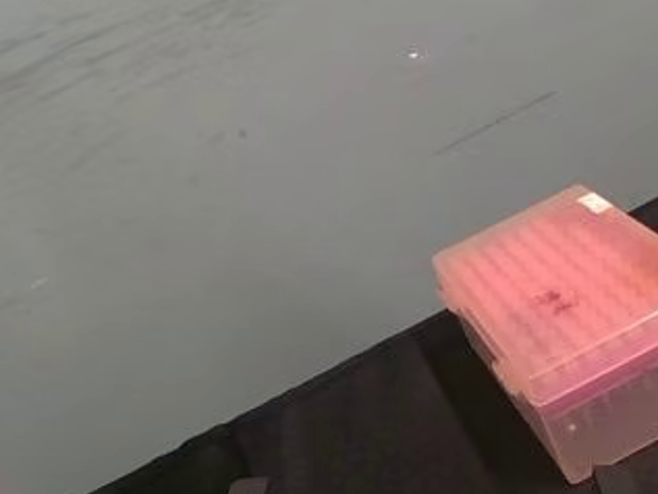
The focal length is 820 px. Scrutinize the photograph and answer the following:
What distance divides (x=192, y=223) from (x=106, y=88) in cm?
13.3

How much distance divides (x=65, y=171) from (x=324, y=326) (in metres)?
0.268

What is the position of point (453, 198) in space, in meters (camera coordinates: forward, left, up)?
(0.754, -0.116, 0.045)

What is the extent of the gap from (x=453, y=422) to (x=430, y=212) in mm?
397

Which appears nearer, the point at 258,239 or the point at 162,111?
the point at 162,111

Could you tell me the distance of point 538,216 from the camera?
384mm

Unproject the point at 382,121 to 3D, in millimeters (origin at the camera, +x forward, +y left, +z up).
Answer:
(710, -48, 110)

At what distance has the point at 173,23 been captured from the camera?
2.111ft

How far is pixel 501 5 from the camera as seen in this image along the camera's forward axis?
69.3 cm

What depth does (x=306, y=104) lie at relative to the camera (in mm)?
691

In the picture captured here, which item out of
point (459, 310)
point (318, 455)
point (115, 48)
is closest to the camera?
point (459, 310)

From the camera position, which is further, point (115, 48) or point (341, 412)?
point (115, 48)

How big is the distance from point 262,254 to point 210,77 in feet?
0.535

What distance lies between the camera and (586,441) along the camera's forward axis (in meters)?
0.306

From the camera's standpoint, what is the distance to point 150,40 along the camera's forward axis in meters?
0.645

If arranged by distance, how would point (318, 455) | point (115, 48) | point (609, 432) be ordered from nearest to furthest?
1. point (609, 432)
2. point (318, 455)
3. point (115, 48)

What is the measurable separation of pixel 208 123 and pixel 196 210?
0.076 m

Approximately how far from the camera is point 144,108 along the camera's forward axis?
26.13 inches

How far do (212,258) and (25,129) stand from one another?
18.4cm

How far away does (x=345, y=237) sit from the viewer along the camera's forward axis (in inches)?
29.32

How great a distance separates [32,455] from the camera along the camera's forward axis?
76.0 cm

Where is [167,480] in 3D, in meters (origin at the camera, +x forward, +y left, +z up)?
(0.428, 0.080, -0.116)

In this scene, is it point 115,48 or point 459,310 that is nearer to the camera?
point 459,310
